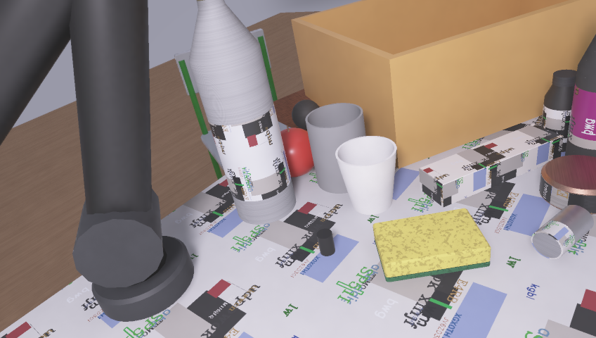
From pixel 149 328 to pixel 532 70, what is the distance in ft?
2.12

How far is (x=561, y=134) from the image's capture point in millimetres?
600

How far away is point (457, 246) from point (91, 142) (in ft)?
1.27

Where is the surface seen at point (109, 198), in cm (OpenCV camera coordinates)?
(-19.2, 3.0, 43.8)

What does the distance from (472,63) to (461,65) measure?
1.9 cm

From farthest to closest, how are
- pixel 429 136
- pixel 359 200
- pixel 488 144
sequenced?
pixel 429 136 > pixel 488 144 > pixel 359 200

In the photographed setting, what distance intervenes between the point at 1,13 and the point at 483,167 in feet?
1.77

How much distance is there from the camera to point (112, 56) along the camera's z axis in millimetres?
380

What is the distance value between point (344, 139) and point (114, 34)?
0.32 metres

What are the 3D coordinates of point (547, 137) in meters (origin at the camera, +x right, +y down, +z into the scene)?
(0.339, -0.043, 0.586)

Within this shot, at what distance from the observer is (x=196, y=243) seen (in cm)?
59.2

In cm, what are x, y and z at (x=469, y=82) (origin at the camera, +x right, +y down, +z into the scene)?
(25.0, -12.7, 62.9)

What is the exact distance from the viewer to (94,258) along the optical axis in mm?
445

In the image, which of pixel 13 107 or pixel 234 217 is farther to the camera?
pixel 234 217

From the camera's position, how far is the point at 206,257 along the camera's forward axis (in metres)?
0.56

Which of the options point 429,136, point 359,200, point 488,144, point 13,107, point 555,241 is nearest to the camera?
point 13,107

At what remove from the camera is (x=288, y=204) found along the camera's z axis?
0.61 meters

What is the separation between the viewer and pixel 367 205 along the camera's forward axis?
56.5 cm

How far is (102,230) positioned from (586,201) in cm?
52.6

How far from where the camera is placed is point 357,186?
549 millimetres

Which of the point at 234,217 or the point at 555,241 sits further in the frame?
the point at 234,217

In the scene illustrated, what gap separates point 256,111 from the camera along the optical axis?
52.5 cm

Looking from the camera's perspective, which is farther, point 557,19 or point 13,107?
point 557,19
